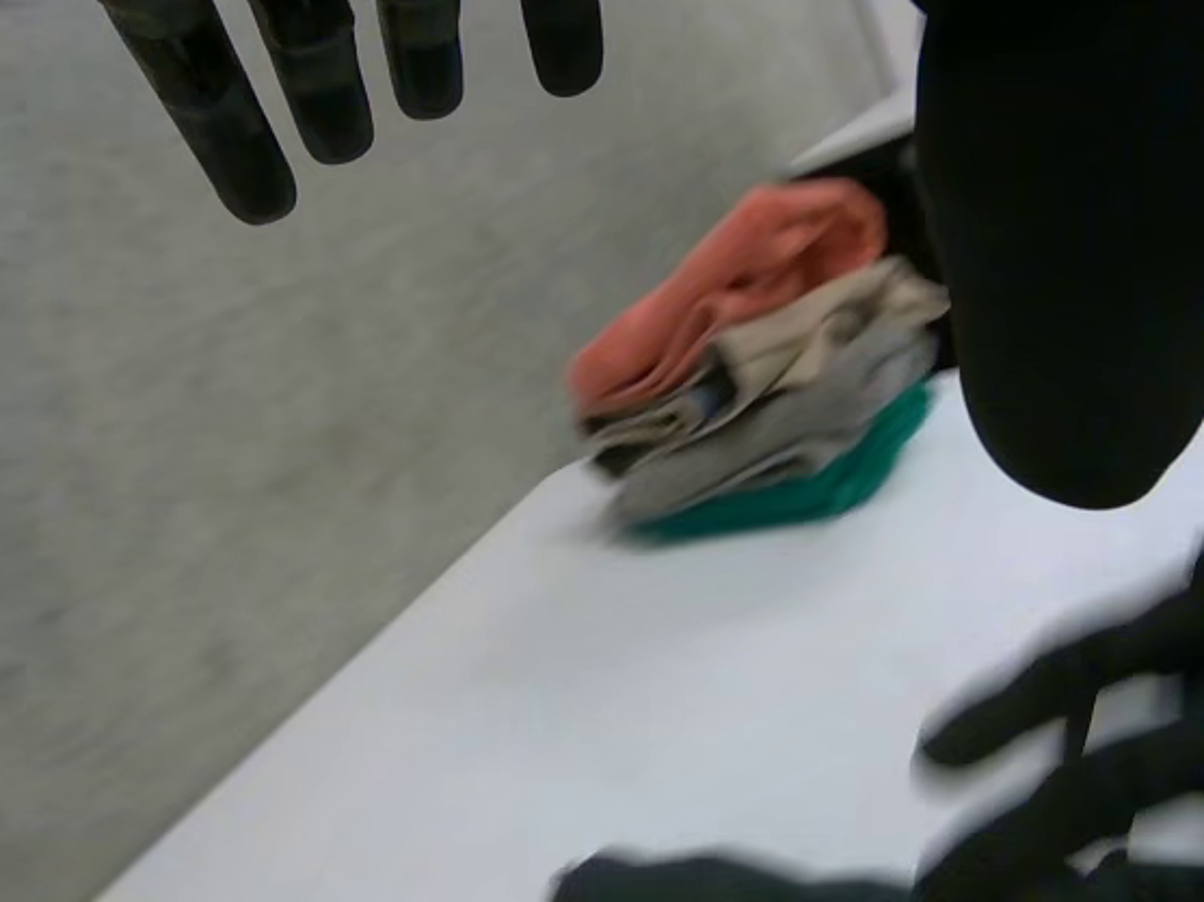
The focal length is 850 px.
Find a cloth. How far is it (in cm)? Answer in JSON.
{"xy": [811, 425], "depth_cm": 53.4}
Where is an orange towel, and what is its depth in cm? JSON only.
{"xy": [792, 236], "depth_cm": 55.0}
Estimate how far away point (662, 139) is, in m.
1.342
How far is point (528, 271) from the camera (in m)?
1.012
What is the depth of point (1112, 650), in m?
0.258
